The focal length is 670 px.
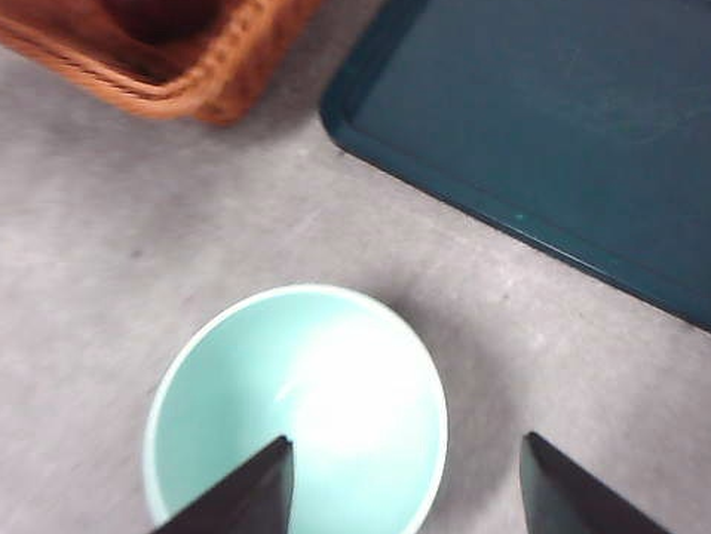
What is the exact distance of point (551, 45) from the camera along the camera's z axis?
34.6cm

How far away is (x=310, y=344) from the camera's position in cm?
30.5

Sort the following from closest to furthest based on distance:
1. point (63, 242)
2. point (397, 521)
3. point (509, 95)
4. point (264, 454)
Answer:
point (264, 454), point (397, 521), point (509, 95), point (63, 242)

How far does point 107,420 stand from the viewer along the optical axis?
1.114 ft

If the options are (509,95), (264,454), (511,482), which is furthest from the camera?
(509,95)

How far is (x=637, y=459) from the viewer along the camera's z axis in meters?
0.269

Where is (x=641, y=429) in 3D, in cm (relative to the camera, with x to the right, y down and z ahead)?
(12.1, 6.9, 27.3)

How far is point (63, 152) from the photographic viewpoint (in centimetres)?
40.9

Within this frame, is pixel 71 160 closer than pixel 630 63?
No

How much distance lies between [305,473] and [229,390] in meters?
0.051

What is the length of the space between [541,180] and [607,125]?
42mm

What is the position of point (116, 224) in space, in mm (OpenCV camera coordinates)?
(-131, -23, 381)

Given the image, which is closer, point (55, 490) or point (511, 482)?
point (511, 482)

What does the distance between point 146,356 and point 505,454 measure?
18.5cm

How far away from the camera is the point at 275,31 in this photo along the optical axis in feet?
1.184

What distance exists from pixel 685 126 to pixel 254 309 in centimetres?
21.7

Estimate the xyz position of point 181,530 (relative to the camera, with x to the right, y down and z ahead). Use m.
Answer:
(-0.023, 0.034, 0.088)

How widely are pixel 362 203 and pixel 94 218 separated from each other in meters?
0.154

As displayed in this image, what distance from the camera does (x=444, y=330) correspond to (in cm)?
31.1

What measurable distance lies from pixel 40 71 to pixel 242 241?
0.625ft

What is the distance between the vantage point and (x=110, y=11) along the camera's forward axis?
37.8cm

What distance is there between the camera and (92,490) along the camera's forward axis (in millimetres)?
328
